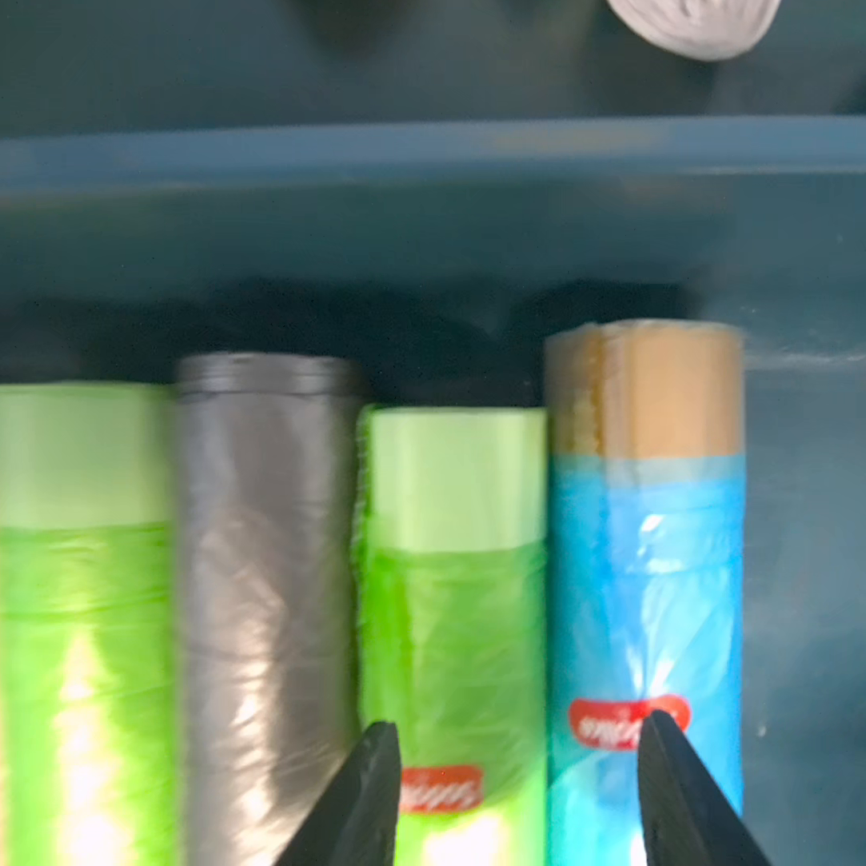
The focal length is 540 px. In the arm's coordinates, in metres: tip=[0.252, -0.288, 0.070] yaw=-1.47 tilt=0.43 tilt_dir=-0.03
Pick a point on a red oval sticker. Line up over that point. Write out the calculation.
Red oval sticker: at (604, 724)
Going straight down, the gripper lands at: (509, 684)
Offset right in the image ≈ 0.019 m
Offset up in the image ≈ -0.007 m
Image right, in the arm's axes = (cos(yaw), sin(yaw)) = (cos(-1.47), sin(-1.47)) = (0.101, -0.995)
Image up, in the arm's axes = (-sin(yaw), cos(yaw)) = (0.995, 0.101)
Move = offset right × image right + offset up × image up = 0.019 × (0.101, -0.995) + (-0.007) × (0.995, 0.101) = (-0.005, -0.020) m
New position = tip + move = (0.252, -0.288) + (-0.005, -0.020) = (0.247, -0.308) m
Distance to move = √((-0.005)² + (-0.020)²) = 0.021 m
Lined up already (within 0.02 m)? 0.021 ≥ 0.02, so no
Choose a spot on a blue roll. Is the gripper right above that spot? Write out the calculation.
Blue roll: at (647, 520)
Going straight down, the gripper lands at: (509, 684)
Offset right in the image ≈ 0.027 m
Offset up in the image ≈ 0.031 m
Image right, in the arm's axes = (cos(yaw), sin(yaw)) = (cos(-1.47), sin(-1.47)) = (0.101, -0.995)
Image up, in the arm's axes = (-sin(yaw), cos(yaw)) = (0.995, 0.101)
Move = offset right × image right + offset up × image up = 0.027 × (0.101, -0.995) + 0.031 × (0.995, 0.101) = (0.034, -0.024) m
New position = tip + move = (0.252, -0.288) + (0.034, -0.024) = (0.286, -0.312) m
Distance to move = √(0.034² + (-0.024)²) = 0.042 m
Lined up (within 0.02 m)? 0.042 ≥ 0.02, so no
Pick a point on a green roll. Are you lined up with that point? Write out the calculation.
Green roll: at (71, 440)
Going straight down, the gripper lands at: (509, 684)
Offset right in the image ≈ -0.088 m
Offset up in the image ≈ 0.046 m
Image right, in the arm's axes = (cos(yaw), sin(yaw)) = (cos(-1.47), sin(-1.47)) = (0.101, -0.995)
Image up, in the arm's axes = (-sin(yaw), cos(yaw)) = (0.995, 0.101)
Move = offset right × image right + offset up × image up = -0.088 × (0.101, -0.995) + 0.046 × (0.995, 0.101) = (0.037, 0.092) m
New position = tip + move = (0.252, -0.288) + (0.037, 0.092) = (0.289, -0.196) m
Distance to move = √(0.037² + 0.092²) = 0.099 m
Lined up (within 0.02 m)? 0.099 ≥ 0.02, so no
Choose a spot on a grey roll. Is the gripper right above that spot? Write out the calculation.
Grey roll: at (269, 411)
Going straight down, the gripper lands at: (509, 684)
Offset right in the image ≈ -0.047 m
Offset up in the image ≈ 0.052 m
Image right, in the arm's axes = (cos(yaw), sin(yaw)) = (cos(-1.47), sin(-1.47)) = (0.101, -0.995)
Image up, in the arm's axes = (-sin(yaw), cos(yaw)) = (0.995, 0.101)
Move = offset right × image right + offset up × image up = -0.047 × (0.101, -0.995) + 0.052 × (0.995, 0.101) = (0.047, 0.052) m
New position = tip + move = (0.252, -0.288) + (0.047, 0.052) = (0.299, -0.236) m
Distance to move = √(0.047² + 0.052²) = 0.070 m
Lined up (within 0.02 m)? 0.070 ≥ 0.02, so no
